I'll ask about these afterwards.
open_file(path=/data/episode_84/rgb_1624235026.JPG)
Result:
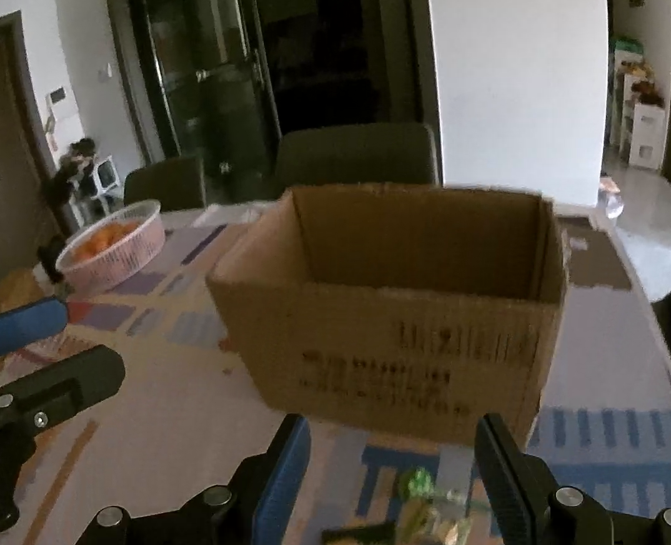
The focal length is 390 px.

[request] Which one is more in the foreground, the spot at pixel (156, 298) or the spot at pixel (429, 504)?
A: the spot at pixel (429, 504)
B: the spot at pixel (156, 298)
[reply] A
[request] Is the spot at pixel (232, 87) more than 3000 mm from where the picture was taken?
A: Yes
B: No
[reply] B
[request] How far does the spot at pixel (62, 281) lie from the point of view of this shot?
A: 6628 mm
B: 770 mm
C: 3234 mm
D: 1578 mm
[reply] B
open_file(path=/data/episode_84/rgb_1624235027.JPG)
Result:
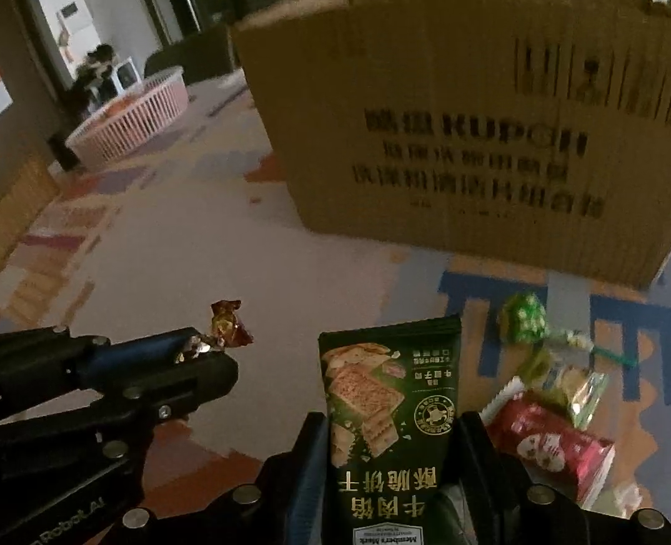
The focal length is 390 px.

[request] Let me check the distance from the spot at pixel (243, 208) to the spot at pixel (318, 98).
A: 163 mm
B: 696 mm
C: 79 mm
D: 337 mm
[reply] A
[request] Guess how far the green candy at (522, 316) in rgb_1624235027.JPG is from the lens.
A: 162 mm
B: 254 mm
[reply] A
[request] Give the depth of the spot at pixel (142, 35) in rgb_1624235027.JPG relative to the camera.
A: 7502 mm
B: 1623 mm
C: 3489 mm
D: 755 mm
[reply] B
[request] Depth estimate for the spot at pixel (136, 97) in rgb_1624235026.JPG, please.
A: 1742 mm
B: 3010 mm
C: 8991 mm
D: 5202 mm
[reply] A
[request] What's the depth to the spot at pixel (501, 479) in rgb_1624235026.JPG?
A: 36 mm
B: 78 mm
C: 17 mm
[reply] B
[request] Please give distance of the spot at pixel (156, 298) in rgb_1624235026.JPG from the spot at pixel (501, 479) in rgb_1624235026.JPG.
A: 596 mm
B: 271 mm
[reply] A
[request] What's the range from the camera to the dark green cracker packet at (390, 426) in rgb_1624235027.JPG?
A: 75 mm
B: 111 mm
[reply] B
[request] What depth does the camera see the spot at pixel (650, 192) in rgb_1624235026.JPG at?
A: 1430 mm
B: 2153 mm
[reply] B
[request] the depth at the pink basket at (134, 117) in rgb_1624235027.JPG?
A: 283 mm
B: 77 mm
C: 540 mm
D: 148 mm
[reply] C
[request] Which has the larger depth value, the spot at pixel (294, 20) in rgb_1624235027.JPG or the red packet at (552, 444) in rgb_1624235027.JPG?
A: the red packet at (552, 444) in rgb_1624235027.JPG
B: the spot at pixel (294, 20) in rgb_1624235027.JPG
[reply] B
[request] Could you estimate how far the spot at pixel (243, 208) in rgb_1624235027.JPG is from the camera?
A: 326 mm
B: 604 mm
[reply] A
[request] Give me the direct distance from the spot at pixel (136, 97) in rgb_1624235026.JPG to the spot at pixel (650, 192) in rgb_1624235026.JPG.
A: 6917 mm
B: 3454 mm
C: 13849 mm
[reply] B
